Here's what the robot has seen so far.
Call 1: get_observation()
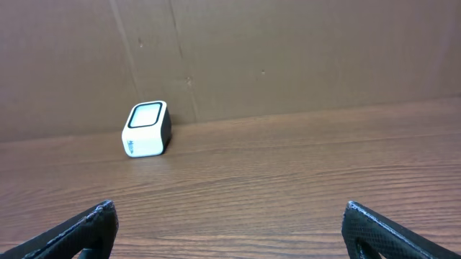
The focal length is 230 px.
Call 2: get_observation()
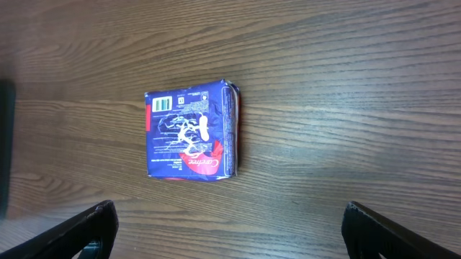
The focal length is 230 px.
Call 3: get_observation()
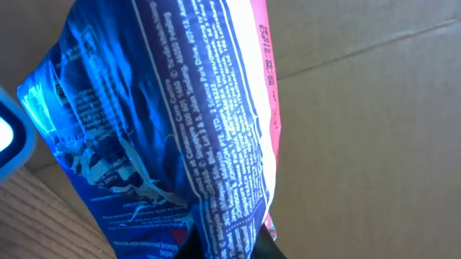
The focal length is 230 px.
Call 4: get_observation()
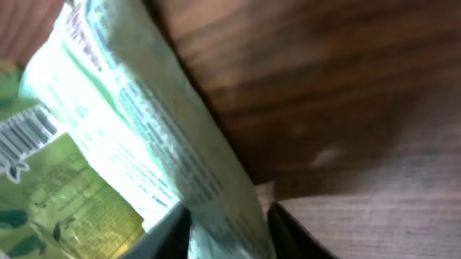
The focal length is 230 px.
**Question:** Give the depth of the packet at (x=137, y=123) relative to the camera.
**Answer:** 0.076 m.

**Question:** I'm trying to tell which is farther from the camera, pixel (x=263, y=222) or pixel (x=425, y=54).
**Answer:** Pixel (x=263, y=222).

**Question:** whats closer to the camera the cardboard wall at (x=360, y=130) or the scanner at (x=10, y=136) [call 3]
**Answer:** The scanner.

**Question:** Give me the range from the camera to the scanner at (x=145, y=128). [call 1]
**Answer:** 0.513 m.

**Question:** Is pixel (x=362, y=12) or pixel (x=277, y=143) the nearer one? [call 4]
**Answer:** Pixel (x=362, y=12).

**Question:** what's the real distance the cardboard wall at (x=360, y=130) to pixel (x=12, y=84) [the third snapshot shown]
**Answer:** 0.333 m.

